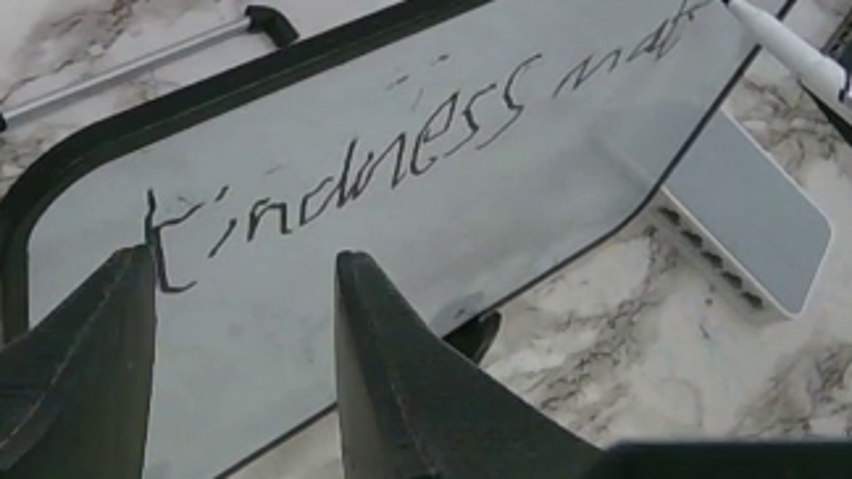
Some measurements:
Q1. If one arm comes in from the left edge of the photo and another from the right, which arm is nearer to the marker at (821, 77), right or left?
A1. right

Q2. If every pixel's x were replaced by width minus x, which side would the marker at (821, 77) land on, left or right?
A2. left

